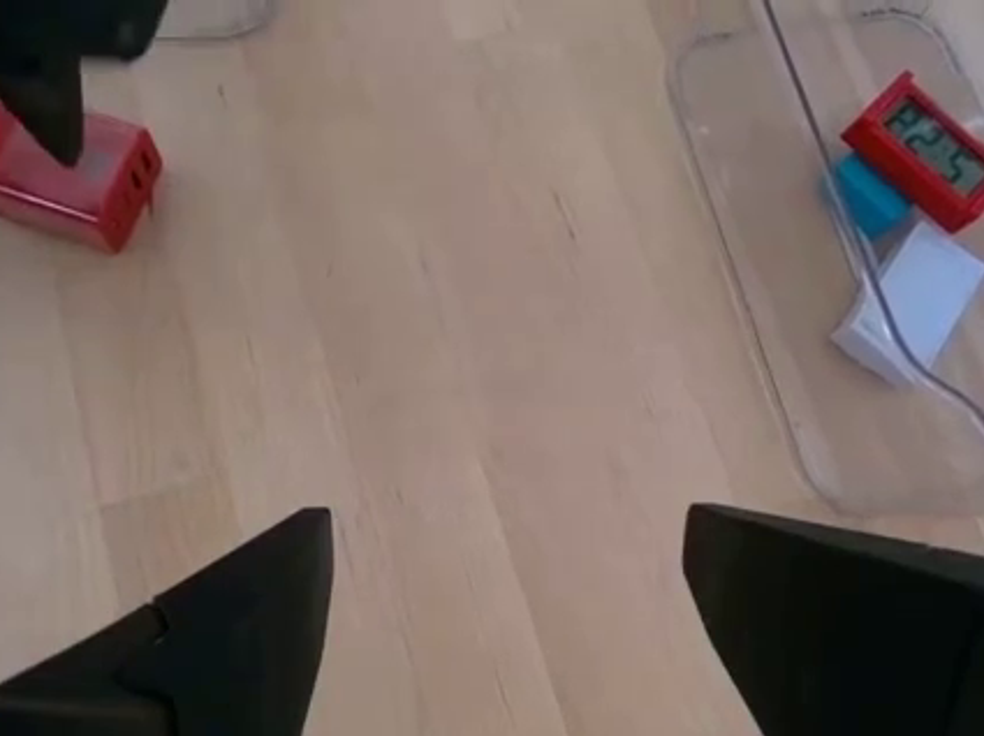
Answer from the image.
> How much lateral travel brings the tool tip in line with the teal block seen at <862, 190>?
Right: 16.6 cm
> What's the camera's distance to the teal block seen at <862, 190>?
Approx. 32.0 cm
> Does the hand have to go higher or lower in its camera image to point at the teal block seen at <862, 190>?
Up
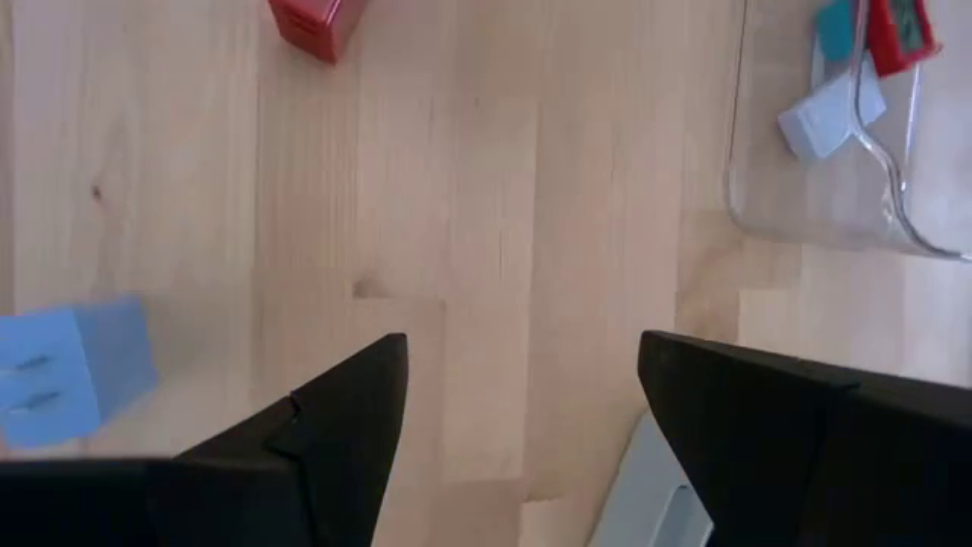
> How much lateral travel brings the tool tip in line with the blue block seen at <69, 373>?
Left: 15.5 cm
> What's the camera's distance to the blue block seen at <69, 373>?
Approx. 17.0 cm
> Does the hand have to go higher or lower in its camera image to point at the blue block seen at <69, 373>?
Down
